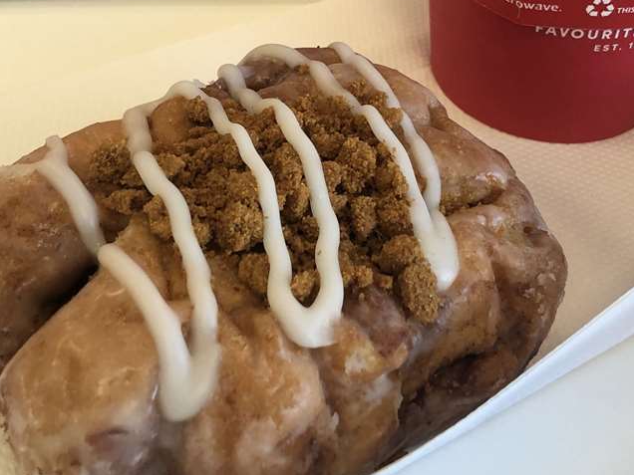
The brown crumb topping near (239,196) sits 9.0 inches from the camera.
